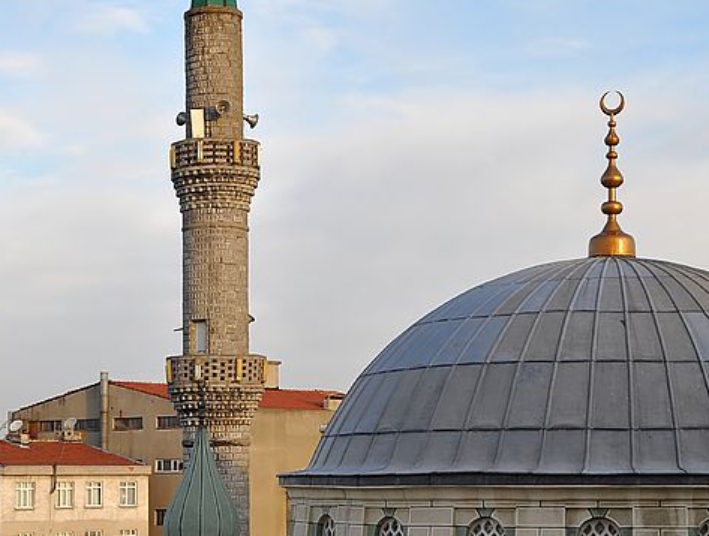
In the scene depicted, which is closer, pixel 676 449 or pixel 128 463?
pixel 676 449

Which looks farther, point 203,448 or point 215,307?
point 215,307

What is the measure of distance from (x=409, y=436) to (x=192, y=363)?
16767mm

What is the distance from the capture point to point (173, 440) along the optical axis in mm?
47924

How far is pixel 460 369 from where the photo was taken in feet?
56.5

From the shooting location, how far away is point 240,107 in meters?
34.5

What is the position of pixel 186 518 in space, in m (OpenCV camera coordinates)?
(-1.67, 2.50, 16.40)

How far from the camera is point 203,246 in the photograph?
33584 mm

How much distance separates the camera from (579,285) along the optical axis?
18131mm

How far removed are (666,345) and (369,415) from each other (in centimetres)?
313

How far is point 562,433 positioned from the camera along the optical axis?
16.1 meters

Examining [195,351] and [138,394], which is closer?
[195,351]

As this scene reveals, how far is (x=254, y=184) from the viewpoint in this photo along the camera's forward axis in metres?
34.1

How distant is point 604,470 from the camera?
15.5m

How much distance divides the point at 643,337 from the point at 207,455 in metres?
4.59

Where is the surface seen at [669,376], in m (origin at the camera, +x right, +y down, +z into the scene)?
(3.11, 1.08, 16.64)

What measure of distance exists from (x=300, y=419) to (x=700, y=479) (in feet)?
107

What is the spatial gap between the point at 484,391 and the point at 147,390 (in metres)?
34.1

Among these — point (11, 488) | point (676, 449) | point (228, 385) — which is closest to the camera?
point (676, 449)

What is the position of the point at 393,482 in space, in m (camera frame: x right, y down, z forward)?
(0.38, 2.09, 16.15)

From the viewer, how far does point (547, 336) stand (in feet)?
56.3

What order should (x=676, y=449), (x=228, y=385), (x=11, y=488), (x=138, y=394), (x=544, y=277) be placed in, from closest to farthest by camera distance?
(x=676, y=449)
(x=544, y=277)
(x=228, y=385)
(x=11, y=488)
(x=138, y=394)

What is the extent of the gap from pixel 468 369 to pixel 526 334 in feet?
2.34
